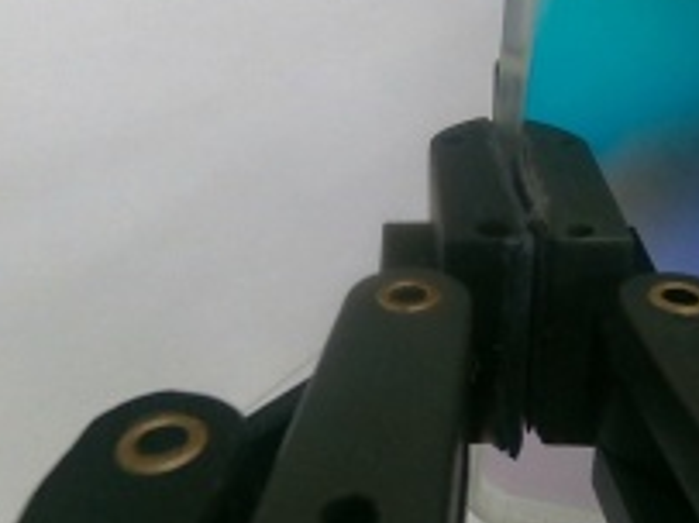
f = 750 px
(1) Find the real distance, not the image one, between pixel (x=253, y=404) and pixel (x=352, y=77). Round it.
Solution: They're about 16 centimeters apart.
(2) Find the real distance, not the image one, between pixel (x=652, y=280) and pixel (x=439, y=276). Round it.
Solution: They're about 2 centimeters apart.
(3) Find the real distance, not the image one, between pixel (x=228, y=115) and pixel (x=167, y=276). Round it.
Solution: They're about 8 centimeters apart.
